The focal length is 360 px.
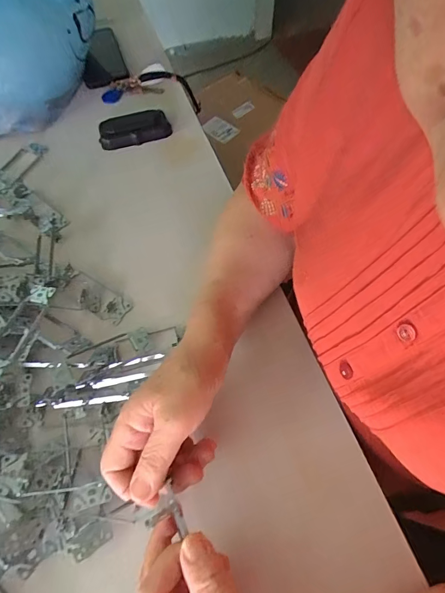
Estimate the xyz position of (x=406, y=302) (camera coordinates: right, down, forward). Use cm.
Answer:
(12.5, 0.4, 24.7)

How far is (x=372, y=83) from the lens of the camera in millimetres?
233

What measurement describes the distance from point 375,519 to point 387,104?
330mm

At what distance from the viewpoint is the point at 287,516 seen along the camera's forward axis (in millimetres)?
327

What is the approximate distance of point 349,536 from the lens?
0.32 m

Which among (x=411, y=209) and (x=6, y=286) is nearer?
(x=411, y=209)

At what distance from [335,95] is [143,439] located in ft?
0.97

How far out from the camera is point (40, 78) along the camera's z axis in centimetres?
64.6

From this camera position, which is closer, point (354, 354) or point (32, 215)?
point (354, 354)

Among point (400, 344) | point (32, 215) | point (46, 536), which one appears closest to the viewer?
point (400, 344)

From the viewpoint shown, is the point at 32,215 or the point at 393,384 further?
the point at 32,215

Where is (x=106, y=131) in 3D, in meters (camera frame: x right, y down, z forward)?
(-0.177, -0.252, 0.558)

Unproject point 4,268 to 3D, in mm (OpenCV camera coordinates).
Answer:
(-264, -33, 441)

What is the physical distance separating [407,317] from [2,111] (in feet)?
2.02

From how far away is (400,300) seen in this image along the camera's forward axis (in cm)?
24.9

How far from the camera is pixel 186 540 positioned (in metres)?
0.25

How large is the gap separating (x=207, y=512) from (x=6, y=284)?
31.9cm

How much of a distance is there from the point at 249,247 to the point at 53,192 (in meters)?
0.33

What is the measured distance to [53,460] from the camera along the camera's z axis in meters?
0.34

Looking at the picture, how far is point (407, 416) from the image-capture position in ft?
0.81

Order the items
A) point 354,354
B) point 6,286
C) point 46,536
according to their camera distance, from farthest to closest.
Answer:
point 6,286, point 46,536, point 354,354

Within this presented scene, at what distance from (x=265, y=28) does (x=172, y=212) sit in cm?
161.1

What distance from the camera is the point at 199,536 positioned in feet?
0.84
